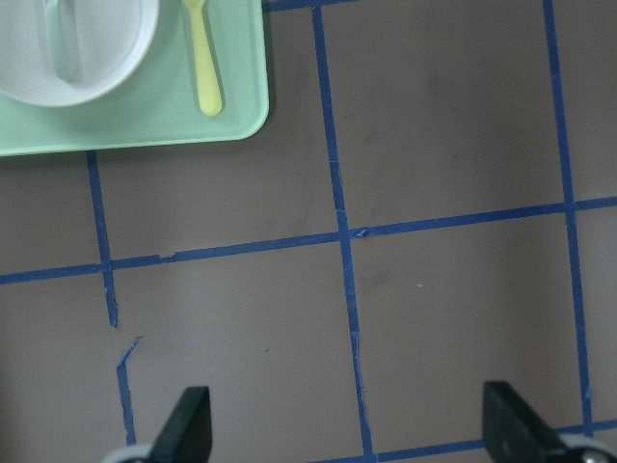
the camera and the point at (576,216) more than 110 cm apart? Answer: No
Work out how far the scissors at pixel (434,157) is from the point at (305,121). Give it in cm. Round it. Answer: Can't see any scissors
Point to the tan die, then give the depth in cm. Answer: Not in view
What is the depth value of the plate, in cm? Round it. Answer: 44
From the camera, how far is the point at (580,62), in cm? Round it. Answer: 45
